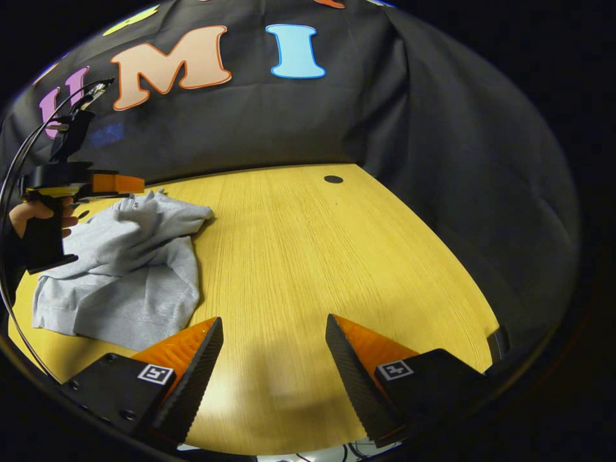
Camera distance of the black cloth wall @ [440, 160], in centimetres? 64.0 centimetres
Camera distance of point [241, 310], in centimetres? 24.1 centimetres
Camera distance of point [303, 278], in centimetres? 29.5 centimetres
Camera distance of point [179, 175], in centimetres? 57.1 centimetres
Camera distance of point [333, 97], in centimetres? 55.2 centimetres
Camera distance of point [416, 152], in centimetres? 72.9 centimetres
